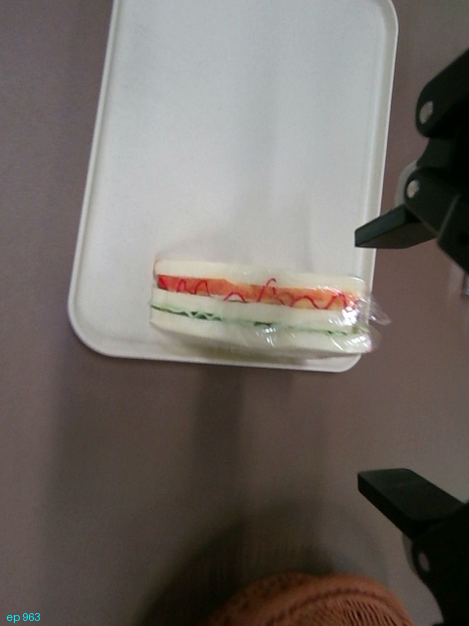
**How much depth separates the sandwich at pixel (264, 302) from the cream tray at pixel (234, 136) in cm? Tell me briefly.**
6.0 cm, approximately.

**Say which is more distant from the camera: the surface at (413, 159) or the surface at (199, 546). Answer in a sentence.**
The surface at (413, 159) is more distant.

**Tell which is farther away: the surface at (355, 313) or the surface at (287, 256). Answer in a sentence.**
I think the surface at (287, 256).

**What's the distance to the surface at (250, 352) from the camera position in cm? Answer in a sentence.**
It's 31.2 cm away.

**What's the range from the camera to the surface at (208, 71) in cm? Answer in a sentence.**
The surface at (208, 71) sits about 29.3 cm away.

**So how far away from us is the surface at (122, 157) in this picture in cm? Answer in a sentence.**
It's about 26.3 cm away.

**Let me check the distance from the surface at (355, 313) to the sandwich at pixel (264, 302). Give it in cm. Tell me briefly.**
Roughly 5.7 cm.

